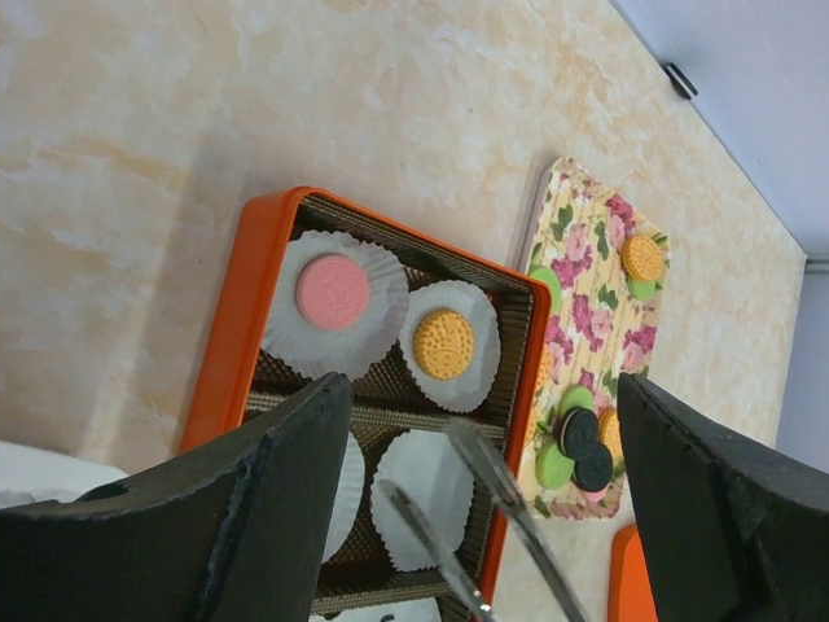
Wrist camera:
1. In the camera's image, would moving the paper liner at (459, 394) straight to the left head it toward the pink cookie at (333, 284)?
Yes
2. Which side edge of the image does the pink cookie at (333, 284) fail to be nearer to than the paper liner, right or left?
Right
3. Measuring in pixels up from the bottom edge of the photo, is the pink cookie at (333, 284) at a greater height than the paper liner?
Yes
